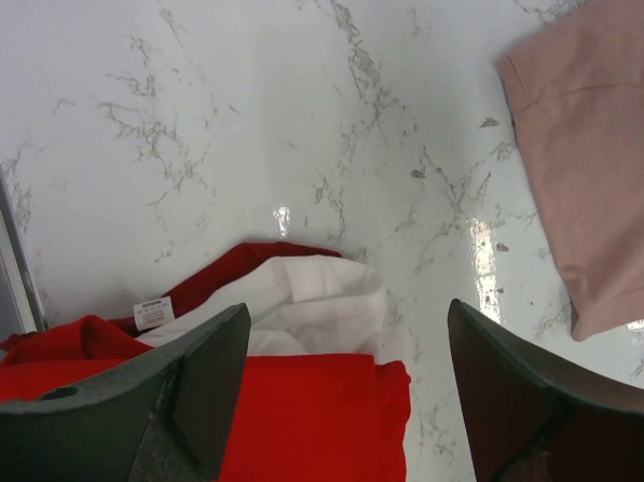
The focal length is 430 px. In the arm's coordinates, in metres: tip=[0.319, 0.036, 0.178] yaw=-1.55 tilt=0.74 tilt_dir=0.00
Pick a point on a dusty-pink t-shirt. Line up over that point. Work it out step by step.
Dusty-pink t-shirt: at (598, 85)
Going straight down, the gripper lands at: (344, 259)
Error right in the picture: about 0.182 m
Error up in the picture: about 0.122 m
Picture right, in the arm's axes = (cos(yaw), sin(yaw)) = (cos(-1.55), sin(-1.55)) = (0.021, -1.000)
Picture up, in the arm's axes = (-sin(yaw), cos(yaw)) = (1.000, 0.021)
Move = error right * picture right + error up * picture up = 0.182 * (0.021, -1.000) + 0.122 * (1.000, 0.021) = (0.126, -0.179) m
Goal = tip + move = (0.319, 0.036) + (0.126, -0.179) = (0.445, -0.143) m
Distance to move = sqrt(0.126^2 + (-0.179)^2) = 0.219 m
Lined up to begin with (within 0.02 m)? 0.219 >= 0.02, so no
